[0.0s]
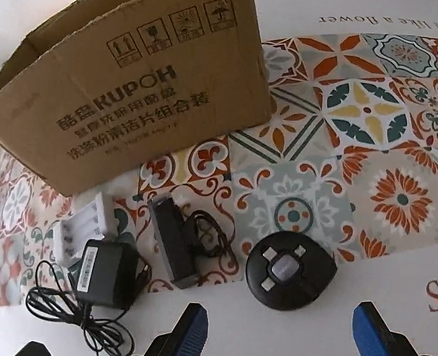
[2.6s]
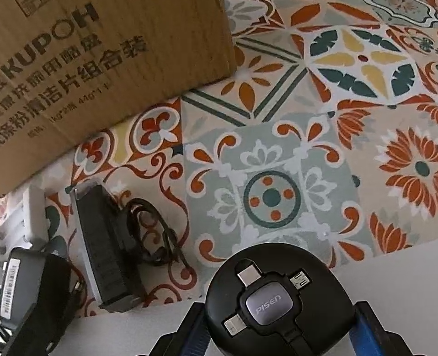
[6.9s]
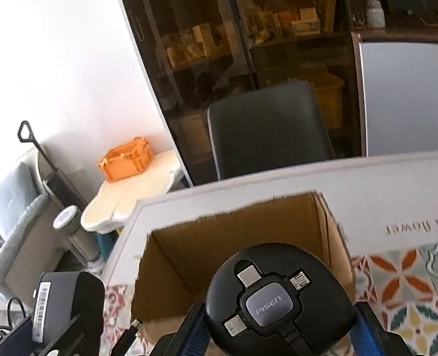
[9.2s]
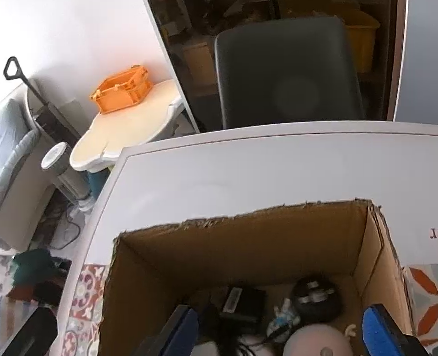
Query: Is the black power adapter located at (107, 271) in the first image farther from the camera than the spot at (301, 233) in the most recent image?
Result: no
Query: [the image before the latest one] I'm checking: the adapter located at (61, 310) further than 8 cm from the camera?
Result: yes
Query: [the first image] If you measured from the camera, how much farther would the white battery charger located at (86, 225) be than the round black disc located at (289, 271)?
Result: 9.0 cm
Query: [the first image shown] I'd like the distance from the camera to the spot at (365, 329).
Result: 8.1 cm
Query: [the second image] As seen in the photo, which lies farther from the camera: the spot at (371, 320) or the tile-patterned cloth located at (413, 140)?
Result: the tile-patterned cloth located at (413, 140)
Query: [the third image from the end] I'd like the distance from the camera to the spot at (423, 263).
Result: 11.1 cm
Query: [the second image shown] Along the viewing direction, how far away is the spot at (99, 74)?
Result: 15.5 cm
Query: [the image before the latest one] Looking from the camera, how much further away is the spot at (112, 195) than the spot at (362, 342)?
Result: 142.5 cm
